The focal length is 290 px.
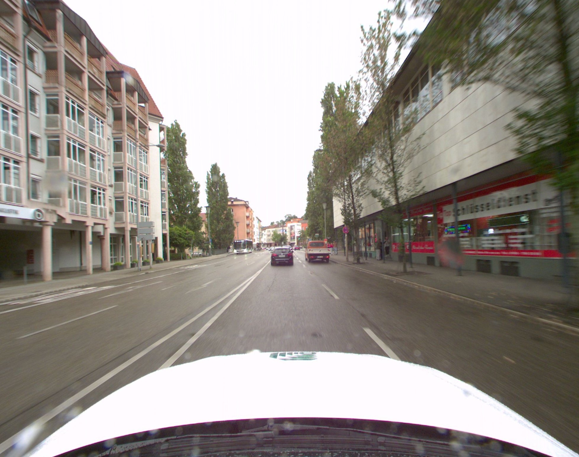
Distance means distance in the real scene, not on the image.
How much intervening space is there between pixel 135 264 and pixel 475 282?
27564 millimetres

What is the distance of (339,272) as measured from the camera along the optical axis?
16008mm

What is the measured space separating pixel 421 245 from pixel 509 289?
1002 cm

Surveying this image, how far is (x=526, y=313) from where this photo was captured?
5545 mm

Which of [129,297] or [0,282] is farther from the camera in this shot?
[0,282]

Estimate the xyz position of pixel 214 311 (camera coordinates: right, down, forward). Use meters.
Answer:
(-1.78, 1.95, 6.68)

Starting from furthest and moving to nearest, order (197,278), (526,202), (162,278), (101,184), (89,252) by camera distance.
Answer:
(101,184) → (89,252) → (162,278) → (197,278) → (526,202)

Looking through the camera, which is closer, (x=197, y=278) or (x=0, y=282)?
(x=197, y=278)

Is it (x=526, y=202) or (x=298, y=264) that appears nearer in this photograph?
(x=526, y=202)

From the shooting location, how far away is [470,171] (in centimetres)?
1047

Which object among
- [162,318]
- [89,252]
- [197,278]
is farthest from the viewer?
[89,252]

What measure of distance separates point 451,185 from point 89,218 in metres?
23.5

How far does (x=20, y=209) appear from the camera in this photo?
15680 mm

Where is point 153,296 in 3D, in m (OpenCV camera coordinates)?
(-4.82, 2.40, 9.97)

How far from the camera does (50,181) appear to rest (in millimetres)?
19200

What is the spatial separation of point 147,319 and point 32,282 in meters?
16.6

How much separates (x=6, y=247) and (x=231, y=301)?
81.1ft

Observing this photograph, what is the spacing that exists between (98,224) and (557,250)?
89.0 feet

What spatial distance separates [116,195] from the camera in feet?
87.2

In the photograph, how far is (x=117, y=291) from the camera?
40.3 feet

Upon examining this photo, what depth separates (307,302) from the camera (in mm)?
7779

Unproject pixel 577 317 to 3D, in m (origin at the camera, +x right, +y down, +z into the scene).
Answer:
(5.20, 1.59, 5.11)

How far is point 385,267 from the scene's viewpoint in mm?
17003
